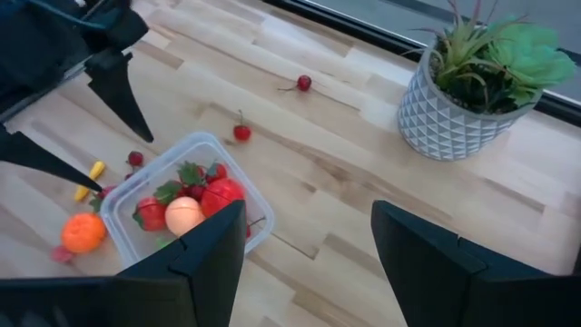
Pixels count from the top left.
After exchanging the two side halves of this picture, would the right half contain the peach-coloured ball?
=> yes
If the peach-coloured ball were slid straight up to the top edge of the photo, would it still be in the left half?
=> yes
